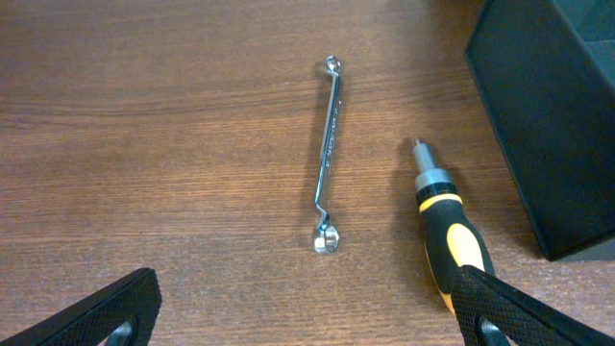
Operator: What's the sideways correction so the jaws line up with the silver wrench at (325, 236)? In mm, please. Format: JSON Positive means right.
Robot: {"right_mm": 11}
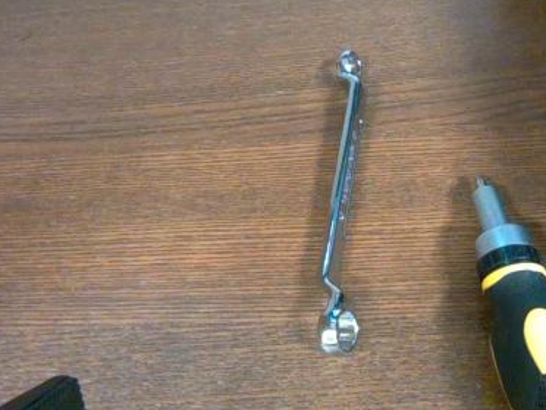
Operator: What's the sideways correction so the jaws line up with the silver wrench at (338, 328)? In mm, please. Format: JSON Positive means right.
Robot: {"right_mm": 11}
